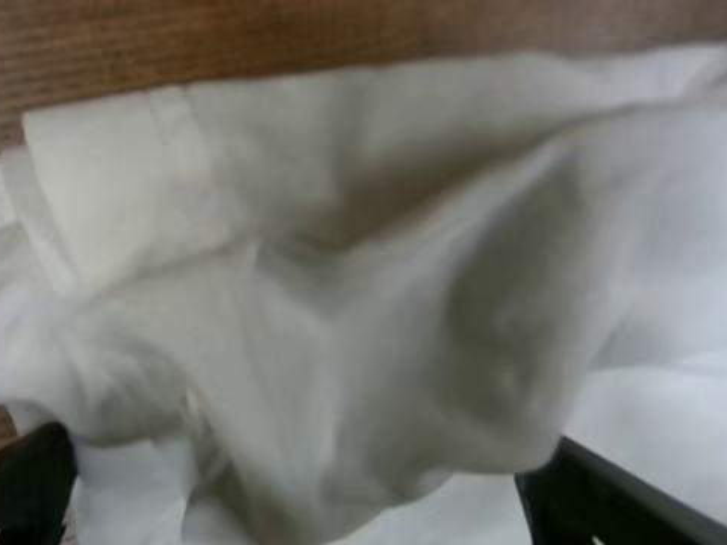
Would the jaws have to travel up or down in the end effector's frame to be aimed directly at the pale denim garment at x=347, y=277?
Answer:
Up.
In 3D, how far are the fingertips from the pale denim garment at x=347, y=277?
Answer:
About 1.4 inches.
